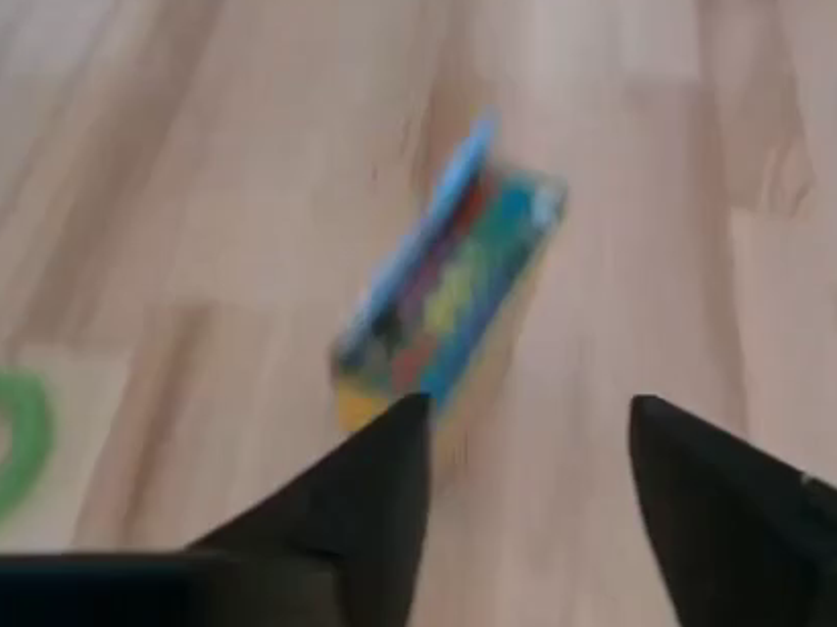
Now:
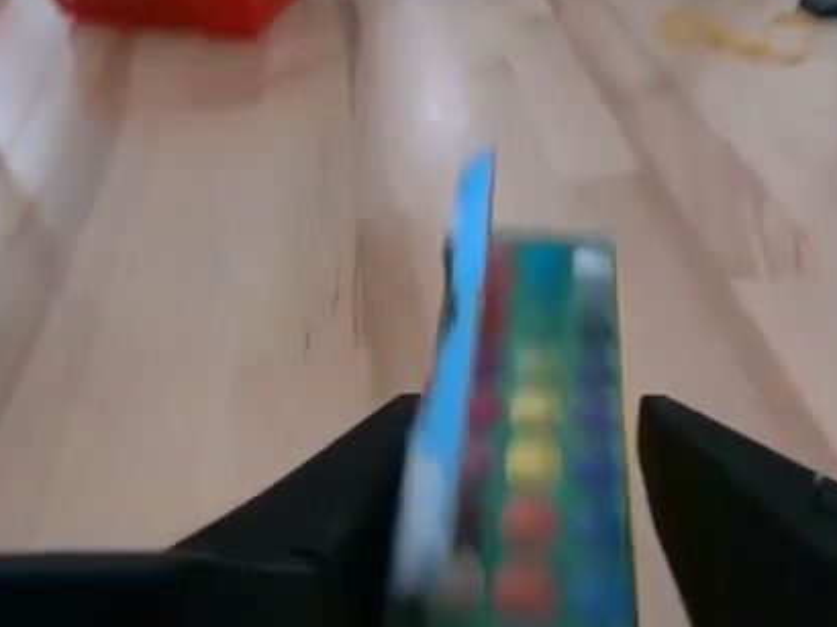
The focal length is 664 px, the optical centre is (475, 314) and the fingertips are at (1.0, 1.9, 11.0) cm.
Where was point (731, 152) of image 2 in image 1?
[793, 80]
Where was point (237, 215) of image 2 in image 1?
[339, 46]
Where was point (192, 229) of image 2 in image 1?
[300, 51]
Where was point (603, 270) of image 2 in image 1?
[545, 216]
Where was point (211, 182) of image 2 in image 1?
[322, 6]
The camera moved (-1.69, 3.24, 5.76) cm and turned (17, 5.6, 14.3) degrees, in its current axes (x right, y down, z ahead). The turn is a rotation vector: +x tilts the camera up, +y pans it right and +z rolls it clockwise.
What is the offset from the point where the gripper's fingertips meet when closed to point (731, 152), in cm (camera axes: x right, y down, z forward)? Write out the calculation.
Same point in image 1: (793, 80)
Lens distortion: small
With the camera's turn undone = (793, 80) rotated by (-17, -5.6, -14.3) degrees = (662, 233)
Disparity in y = 233 - 152 = 81 px
Pixels from centre = 233 - 314 = -81 px
Depth = (focal length * move down - pixels from centre * move ahead) / disparity = (664 * 3.24 - (-81) * 5.76) / 81 = (2151.36 - (-466.56)) / 81 = 2617.92 / 81 = 32.3 cm
Right of the camera = (x - centre x) * depth / focal length = (731 - 475) * 32.3 / 664 = 12.5 cm
Down from the camera = (y - centre y) * depth / focal length = (152 - 314) * 32.3 / 664 = -7.9 cm
From the fingertips = (right, down, depth) - fingertips = (12.5, -7.9, 32.3) - (1.0, 1.9, 11.0) = (11.5, -9.8, 21.3) cm
Would closing now pinch that exact spot? no
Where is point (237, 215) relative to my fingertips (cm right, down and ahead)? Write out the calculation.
Same point in image 1: (339, 46)
Lens distortion: small
With the camera's turn undone = (339, 46) rotated by (-17, -5.6, -14.3) degrees = (244, 297)
Disparity in y = 297 - 215 = 82 px
Pixels from centre = 297 - 314 = -17 px
Depth = (focal length * move down - pixels from centre * move ahead) / disparity = (664 * 3.24 - (-17) * 5.76) / 82 = (2151.36 - (-97.92)) / 82 = 2249.28 / 82 = 27.4 cm
Right of the camera = (x - centre x) * depth / focal length = (237 - 475) * 27.4 / 664 = -9.8 cm
Down from the camera = (y - centre y) * depth / focal length = (215 - 314) * 27.4 / 664 = -4.1 cm
From the fingertips = (right, down, depth) - fingertips = (-9.8, -4.1, 27.4) - (1.0, 1.9, 11.0) = (-10.8, -6.0, 16.4) cm
Would closing now pinch that exact spot? no
